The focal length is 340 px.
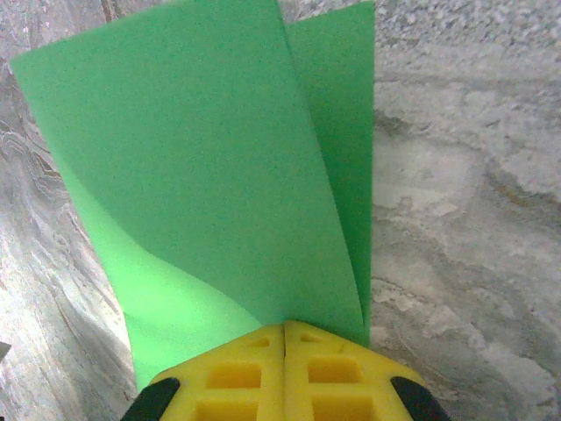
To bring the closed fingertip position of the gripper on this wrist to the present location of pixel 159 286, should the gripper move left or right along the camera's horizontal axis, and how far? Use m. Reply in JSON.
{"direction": "left", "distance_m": 0.043}

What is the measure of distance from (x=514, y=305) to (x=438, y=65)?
0.159ft

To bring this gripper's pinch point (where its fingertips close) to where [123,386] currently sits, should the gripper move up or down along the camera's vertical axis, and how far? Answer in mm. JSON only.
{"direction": "down", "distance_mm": 44}

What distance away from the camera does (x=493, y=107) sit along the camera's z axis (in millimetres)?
62

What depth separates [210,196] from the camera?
0.093 meters

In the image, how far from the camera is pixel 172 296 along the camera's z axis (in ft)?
0.379

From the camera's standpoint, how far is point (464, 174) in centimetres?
6.6

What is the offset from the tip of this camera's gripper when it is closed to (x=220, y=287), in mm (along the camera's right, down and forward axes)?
(-20, -12, 10)

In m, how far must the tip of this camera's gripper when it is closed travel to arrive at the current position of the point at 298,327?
0.010

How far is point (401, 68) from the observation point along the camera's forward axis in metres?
0.071

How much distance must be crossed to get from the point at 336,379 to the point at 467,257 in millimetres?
37

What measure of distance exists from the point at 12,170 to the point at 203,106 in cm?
17.5

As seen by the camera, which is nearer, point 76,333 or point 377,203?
point 377,203

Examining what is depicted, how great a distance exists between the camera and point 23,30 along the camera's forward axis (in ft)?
0.545

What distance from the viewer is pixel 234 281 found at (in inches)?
3.93

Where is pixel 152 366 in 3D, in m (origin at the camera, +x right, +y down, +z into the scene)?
(-0.051, 0.062, 0.135)

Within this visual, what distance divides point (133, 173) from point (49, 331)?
5.94 inches

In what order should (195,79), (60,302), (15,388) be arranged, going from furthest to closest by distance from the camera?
(15,388)
(60,302)
(195,79)

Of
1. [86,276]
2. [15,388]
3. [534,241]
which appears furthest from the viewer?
[15,388]

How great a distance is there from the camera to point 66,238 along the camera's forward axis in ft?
0.549

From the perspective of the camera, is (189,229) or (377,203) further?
(189,229)

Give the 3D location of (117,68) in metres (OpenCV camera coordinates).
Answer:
(-0.044, -0.038, 0.092)

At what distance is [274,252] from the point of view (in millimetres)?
90

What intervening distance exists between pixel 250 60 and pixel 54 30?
0.410ft

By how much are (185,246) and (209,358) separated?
0.040 meters

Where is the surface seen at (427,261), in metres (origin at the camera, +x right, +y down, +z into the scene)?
(0.031, 0.011, 0.072)
